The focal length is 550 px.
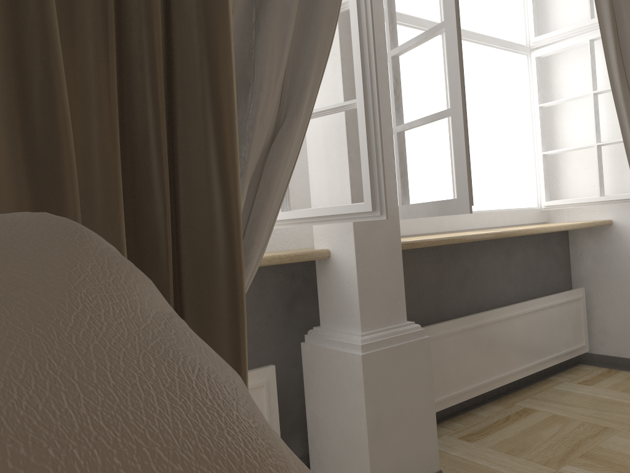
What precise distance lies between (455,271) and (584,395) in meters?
0.85

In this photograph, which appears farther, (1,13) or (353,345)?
(353,345)

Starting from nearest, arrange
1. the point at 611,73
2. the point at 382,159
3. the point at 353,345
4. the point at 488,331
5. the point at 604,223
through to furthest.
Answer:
the point at 382,159, the point at 353,345, the point at 611,73, the point at 488,331, the point at 604,223

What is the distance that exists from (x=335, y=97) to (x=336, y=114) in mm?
52

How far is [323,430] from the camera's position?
1747 millimetres

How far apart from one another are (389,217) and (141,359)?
1566 mm

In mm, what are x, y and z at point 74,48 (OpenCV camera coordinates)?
(-344, -268, 779)

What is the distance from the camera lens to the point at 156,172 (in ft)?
2.79

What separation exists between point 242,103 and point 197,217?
0.93ft

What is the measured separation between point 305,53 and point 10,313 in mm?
1017

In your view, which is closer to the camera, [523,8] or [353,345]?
[353,345]

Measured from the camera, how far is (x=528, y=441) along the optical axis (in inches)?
81.9

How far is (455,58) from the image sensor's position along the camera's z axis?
65.4 inches

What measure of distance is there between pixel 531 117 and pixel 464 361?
1.58 metres

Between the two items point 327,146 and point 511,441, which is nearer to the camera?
point 327,146

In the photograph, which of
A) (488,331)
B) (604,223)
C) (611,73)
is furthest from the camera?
(604,223)

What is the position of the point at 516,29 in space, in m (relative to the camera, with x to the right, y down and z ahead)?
(1.17, -1.20, 3.17)

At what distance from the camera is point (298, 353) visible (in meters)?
1.95

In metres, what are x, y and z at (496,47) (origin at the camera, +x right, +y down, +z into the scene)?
(0.98, -1.02, 2.96)

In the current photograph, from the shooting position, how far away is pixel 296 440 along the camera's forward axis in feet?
6.32

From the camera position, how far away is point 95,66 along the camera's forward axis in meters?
0.81

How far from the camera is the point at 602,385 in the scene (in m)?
2.67

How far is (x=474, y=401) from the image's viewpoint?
8.31ft
